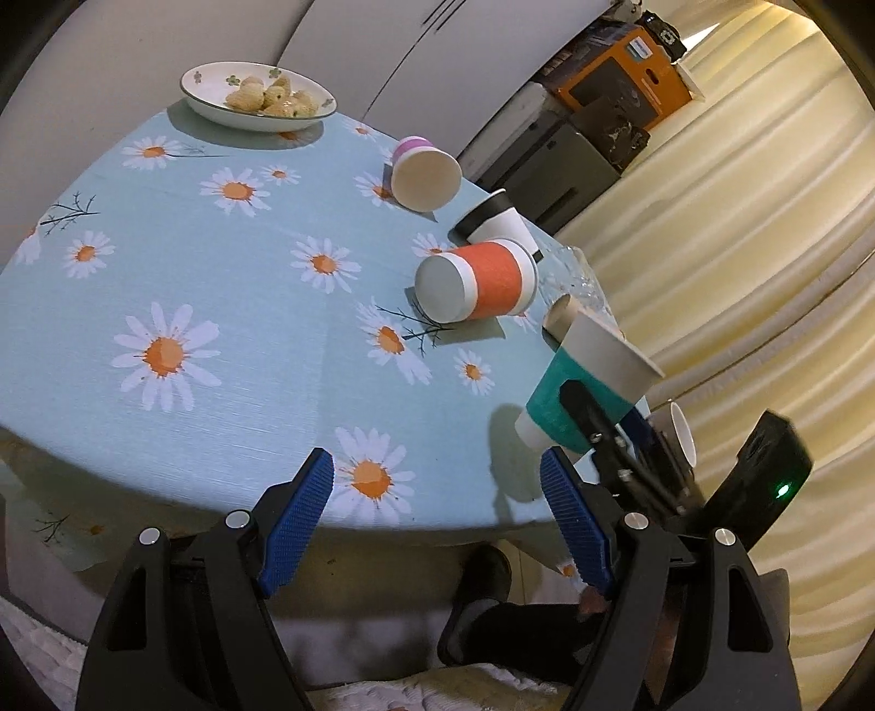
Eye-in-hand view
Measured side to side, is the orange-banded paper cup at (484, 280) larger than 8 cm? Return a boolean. false
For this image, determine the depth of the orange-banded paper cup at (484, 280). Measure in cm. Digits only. 24.8
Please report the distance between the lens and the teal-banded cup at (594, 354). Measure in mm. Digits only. 180
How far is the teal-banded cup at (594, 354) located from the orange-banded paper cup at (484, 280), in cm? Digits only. 10.5
